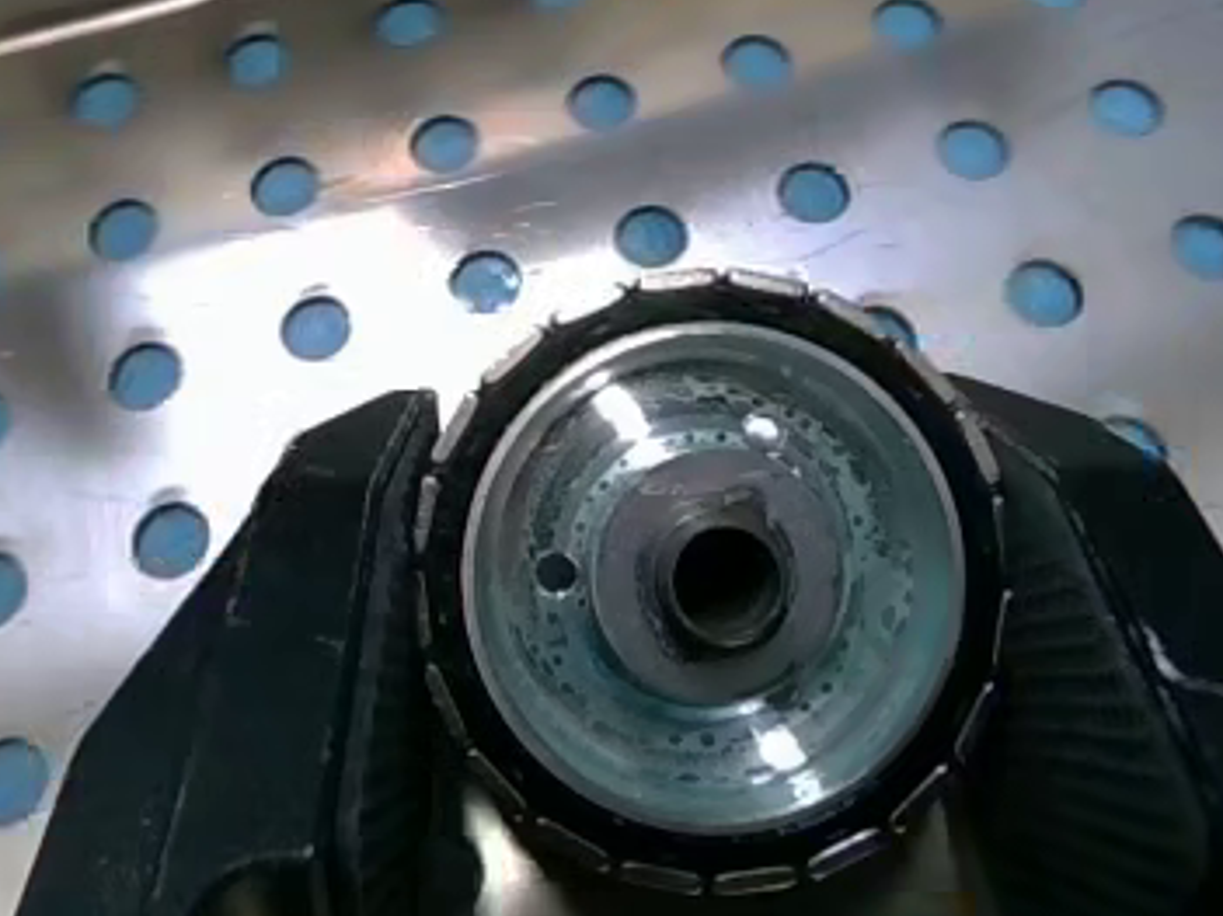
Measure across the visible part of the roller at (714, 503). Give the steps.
Physical span ≈ 3.6 cm
Endpoints: (714, 276), (714, 893)
Span in the image = 893 - 276 = 617 px
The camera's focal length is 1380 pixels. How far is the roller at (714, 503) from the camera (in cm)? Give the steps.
Distance from the camera = focal length × physical span / span in the image = 1380 × 3.6 / 617 = 8.1 cm
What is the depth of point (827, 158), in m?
0.122
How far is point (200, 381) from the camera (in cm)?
11.4
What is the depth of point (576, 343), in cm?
8.7
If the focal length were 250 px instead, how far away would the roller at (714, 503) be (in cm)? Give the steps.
Distance from the camera = focal length × physical span / span in the image = 250 × 3.6 / 617 = 1.5 cm
